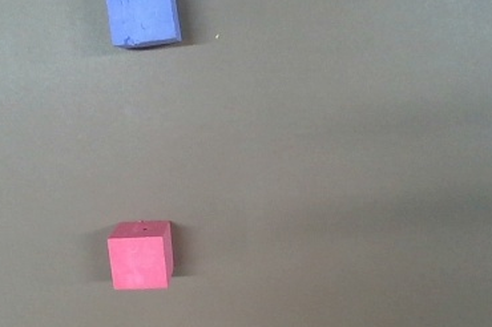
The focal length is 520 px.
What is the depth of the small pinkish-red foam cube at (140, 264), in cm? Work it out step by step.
Actual span: about 7.7 cm
Edge pixels: (140, 221), (140, 289)
Apparent span = 289 - 221 = 68 px
Depth = focal length * actual span / apparent span = 520 * 7.7 / 68 = 58.9 cm
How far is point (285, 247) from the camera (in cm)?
60.0
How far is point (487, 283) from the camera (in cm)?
60.2
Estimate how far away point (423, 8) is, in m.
0.518
